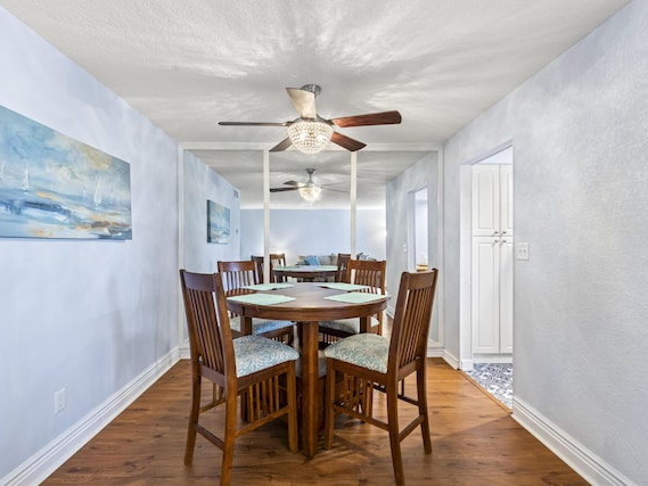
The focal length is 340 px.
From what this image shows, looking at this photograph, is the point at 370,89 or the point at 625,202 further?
the point at 370,89

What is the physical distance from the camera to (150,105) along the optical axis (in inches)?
103

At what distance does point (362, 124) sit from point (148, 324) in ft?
7.88

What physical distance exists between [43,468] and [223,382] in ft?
3.48

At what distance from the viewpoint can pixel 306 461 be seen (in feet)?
6.07

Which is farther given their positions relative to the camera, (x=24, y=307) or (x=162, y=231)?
(x=162, y=231)

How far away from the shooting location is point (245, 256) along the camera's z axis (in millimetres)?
8771

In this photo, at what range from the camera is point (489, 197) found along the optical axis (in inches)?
133

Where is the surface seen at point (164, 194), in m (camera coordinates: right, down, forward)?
(-1.55, -0.47, 3.25)

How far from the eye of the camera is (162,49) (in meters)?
1.87

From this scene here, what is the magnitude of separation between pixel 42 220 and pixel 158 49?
43.5 inches

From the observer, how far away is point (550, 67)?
6.82 ft

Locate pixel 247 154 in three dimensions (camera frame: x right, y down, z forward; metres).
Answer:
(-0.89, -1.03, 3.92)

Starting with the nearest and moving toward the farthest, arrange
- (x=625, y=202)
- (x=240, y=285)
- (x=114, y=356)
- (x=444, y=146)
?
(x=625, y=202) → (x=114, y=356) → (x=240, y=285) → (x=444, y=146)

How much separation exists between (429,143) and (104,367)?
141 inches

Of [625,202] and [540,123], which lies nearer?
[625,202]

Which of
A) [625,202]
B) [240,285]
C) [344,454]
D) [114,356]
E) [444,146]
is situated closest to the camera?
[625,202]

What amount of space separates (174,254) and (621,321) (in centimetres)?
347

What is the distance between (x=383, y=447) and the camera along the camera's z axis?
78.1 inches

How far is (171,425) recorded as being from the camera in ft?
7.31

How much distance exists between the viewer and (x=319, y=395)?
205 cm

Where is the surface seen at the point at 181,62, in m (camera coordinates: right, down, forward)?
(-0.85, -1.08, 2.00)

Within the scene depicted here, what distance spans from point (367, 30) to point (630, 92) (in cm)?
124
